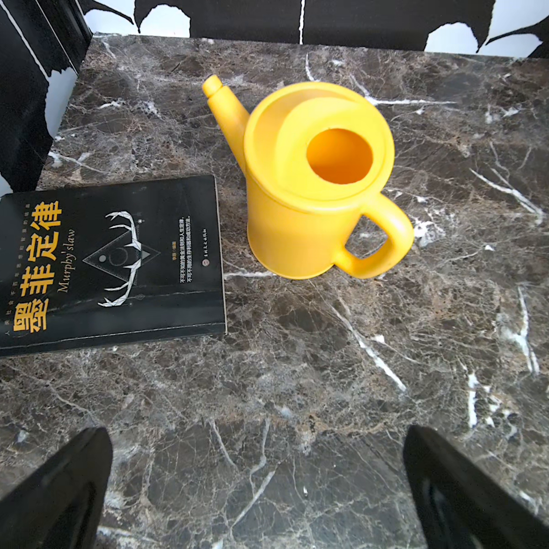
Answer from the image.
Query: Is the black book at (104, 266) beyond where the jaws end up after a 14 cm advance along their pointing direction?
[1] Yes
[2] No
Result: 1
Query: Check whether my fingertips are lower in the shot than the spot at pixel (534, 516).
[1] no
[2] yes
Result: 1
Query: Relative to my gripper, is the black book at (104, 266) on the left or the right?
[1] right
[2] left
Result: 2
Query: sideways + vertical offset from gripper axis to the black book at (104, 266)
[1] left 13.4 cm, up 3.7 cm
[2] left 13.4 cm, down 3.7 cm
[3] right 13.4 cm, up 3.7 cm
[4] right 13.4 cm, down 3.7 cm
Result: 2
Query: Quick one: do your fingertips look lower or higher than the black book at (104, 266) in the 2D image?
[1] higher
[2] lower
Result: 2
